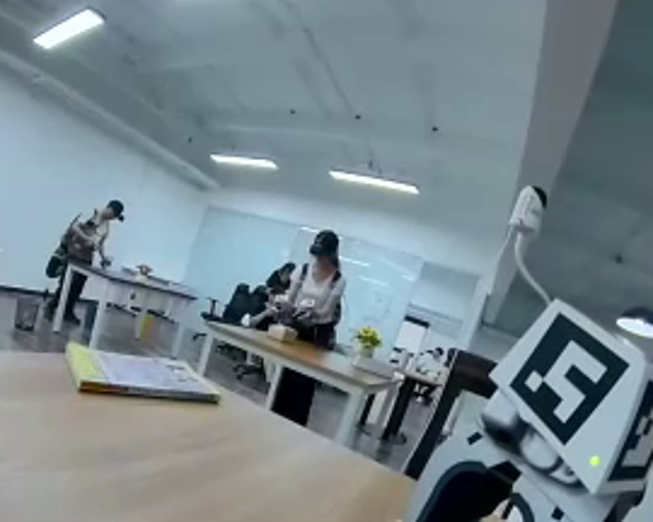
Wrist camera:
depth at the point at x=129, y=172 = 5.6 m
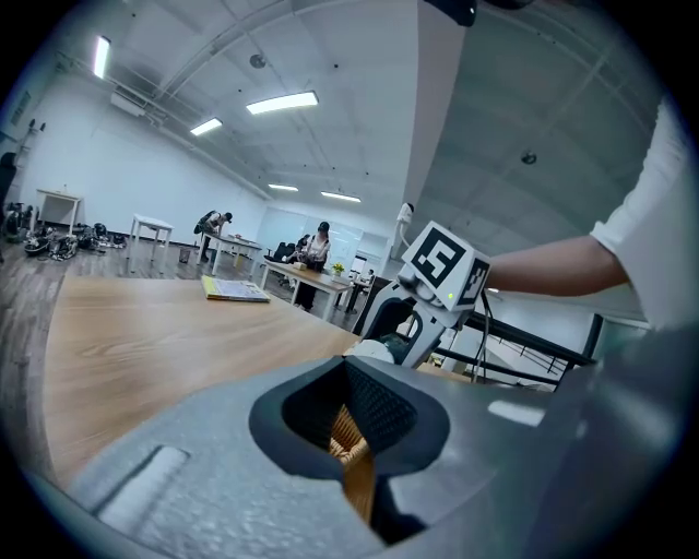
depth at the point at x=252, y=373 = 0.3 m
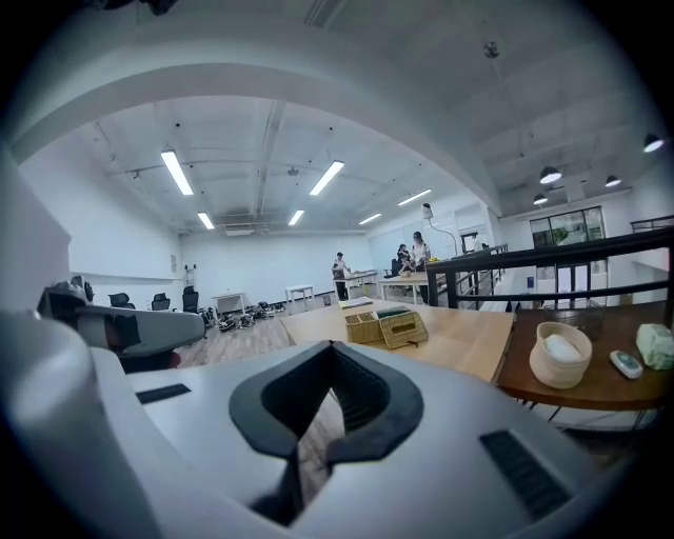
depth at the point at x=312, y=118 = 2.2 m
